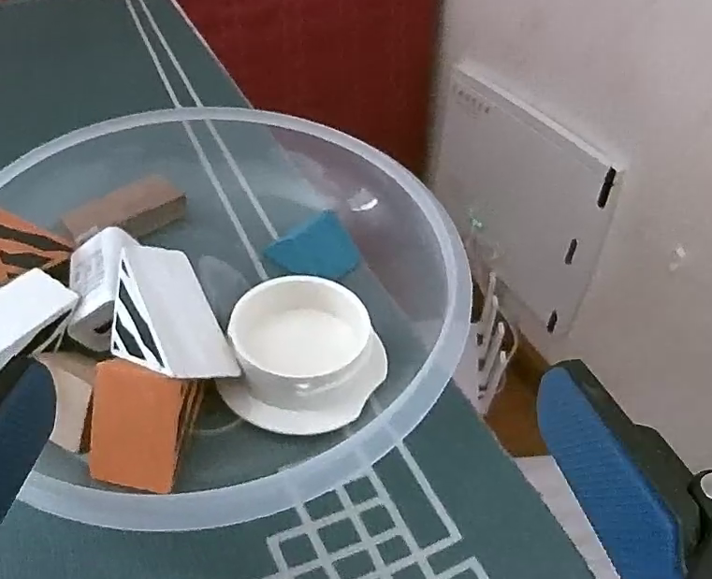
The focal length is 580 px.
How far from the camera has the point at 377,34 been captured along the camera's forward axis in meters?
0.952

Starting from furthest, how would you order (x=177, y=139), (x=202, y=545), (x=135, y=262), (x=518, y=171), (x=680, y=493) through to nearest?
1. (x=518, y=171)
2. (x=177, y=139)
3. (x=135, y=262)
4. (x=202, y=545)
5. (x=680, y=493)

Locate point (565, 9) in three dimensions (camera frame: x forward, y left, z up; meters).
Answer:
(0.743, -0.322, 0.396)

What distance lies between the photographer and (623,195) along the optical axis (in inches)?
31.03

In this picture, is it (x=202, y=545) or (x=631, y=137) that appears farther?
(x=631, y=137)

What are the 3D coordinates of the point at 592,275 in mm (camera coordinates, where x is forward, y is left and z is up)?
(894, -388, 11)

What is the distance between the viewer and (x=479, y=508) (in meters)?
0.191

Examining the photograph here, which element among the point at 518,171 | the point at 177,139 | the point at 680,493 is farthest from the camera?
the point at 518,171

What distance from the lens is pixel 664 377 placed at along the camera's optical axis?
820mm

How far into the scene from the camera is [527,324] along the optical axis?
108.0cm

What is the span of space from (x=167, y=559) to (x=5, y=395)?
10.9 centimetres

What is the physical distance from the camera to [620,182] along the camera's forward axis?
30.92 inches

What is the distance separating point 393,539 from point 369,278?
12.3cm

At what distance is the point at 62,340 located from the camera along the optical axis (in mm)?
204

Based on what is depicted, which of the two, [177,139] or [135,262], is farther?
[177,139]

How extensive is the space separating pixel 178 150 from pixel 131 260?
0.382 feet

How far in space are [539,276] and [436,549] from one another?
35.13 inches

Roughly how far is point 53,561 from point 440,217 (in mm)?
200

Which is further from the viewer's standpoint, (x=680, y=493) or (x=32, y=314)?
(x=32, y=314)

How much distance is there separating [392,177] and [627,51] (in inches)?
24.10

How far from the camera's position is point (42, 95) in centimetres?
38.1

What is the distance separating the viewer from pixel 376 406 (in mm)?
217

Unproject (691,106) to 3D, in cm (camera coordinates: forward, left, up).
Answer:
(63.0, -44.2, 21.4)
